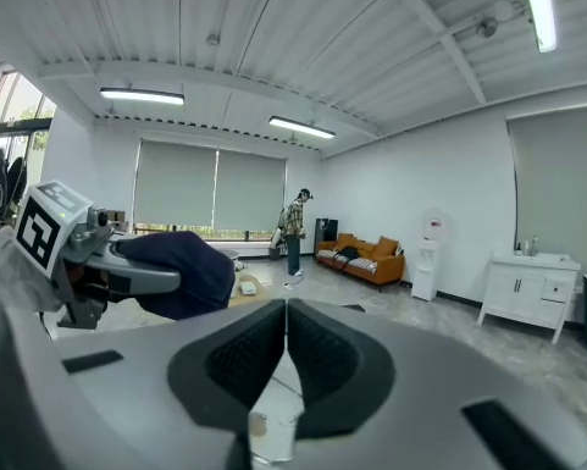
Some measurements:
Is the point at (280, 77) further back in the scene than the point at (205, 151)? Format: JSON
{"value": false}
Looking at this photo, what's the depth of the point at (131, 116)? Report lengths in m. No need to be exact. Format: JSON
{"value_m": 2.5}
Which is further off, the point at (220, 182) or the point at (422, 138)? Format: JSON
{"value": "point at (220, 182)"}
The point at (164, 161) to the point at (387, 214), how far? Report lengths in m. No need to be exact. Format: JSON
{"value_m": 4.7}
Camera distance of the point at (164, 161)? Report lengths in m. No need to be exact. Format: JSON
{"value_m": 3.3}
